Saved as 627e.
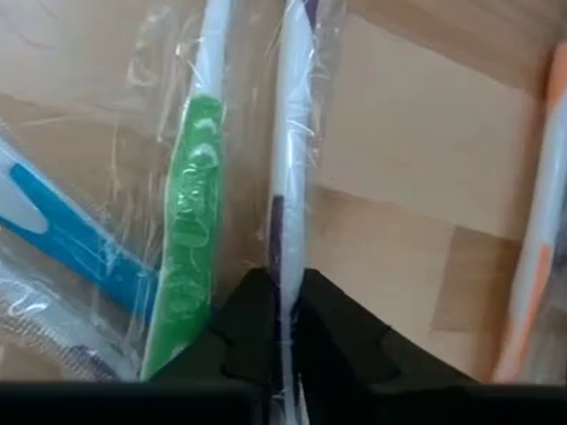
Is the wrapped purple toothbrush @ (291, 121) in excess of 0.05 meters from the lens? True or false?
true
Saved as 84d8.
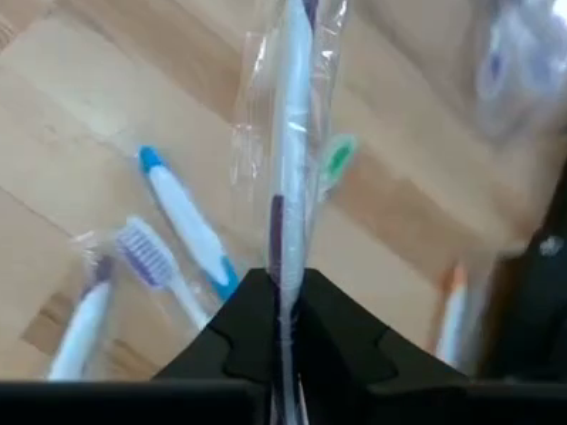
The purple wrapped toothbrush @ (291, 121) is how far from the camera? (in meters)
The purple wrapped toothbrush @ (291, 121) sits 0.107 meters from the camera.
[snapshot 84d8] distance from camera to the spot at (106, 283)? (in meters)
The depth of the spot at (106, 283) is 0.189 meters.
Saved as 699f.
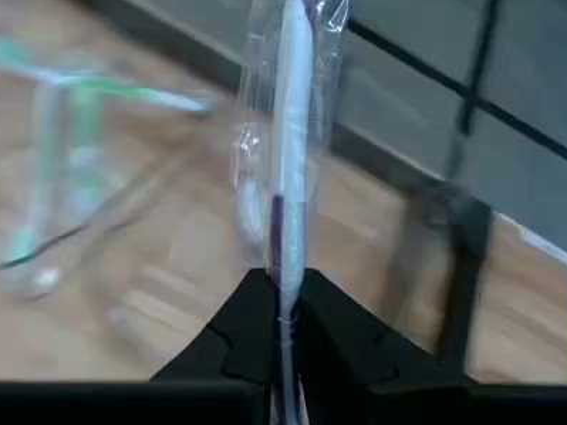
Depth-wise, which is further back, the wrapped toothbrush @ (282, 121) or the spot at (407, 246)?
Comparing the wrapped toothbrush @ (282, 121) with the spot at (407, 246), the object at greater depth is the spot at (407, 246).
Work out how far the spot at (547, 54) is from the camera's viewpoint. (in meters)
Seen from the camera, the spot at (547, 54) lies at a depth of 2.445 meters.
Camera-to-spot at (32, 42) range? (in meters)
Along the camera's viewing axis, the spot at (32, 42) is 0.372 meters out.
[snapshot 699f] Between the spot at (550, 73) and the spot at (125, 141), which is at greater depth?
In terms of distance to the camera, between the spot at (550, 73) and the spot at (125, 141) the larger belongs to the spot at (550, 73).
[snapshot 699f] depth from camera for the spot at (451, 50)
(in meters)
The camera sees the spot at (451, 50) at a depth of 2.166 meters.
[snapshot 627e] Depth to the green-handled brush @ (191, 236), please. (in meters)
The range from the camera to the green-handled brush @ (191, 236) is 0.091 meters.
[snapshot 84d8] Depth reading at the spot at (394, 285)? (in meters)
The spot at (394, 285) has a depth from the camera of 0.251 meters.
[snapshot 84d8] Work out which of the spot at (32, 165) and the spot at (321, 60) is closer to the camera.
In the comparison between the spot at (32, 165) and the spot at (321, 60), the closer to the camera is the spot at (32, 165).
